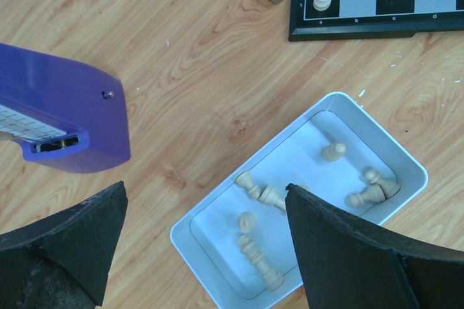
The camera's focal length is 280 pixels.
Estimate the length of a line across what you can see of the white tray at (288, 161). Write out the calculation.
Physical size ~ 18.9 cm
Edges: (201, 284), (387, 132)
Size in pixels = sqrt((387 - 201)**2 + (284 - 132)**2) = 240 px
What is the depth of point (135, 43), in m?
0.340
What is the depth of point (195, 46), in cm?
32.0
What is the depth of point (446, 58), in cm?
25.5
